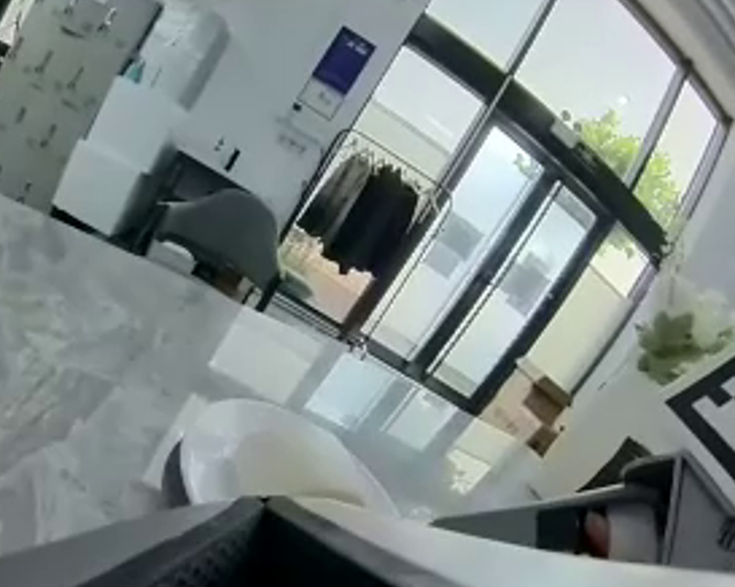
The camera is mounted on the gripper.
the surface at column 555, row 30 depth: 3.35 m.
the surface at column 488, row 127 camera range: 3.45 m.
the surface at column 184, row 297 distance from lens: 0.40 m.
distance from the surface at column 488, row 127 to the surface at column 36, row 348: 3.78 m.
the surface at column 36, row 348 depth from viewpoint: 0.19 m.
closest between the surface at column 337, row 90 and the surface at column 572, row 238: The surface at column 337, row 90.
sensor-to-surface at column 356, row 222 distance: 2.89 m.
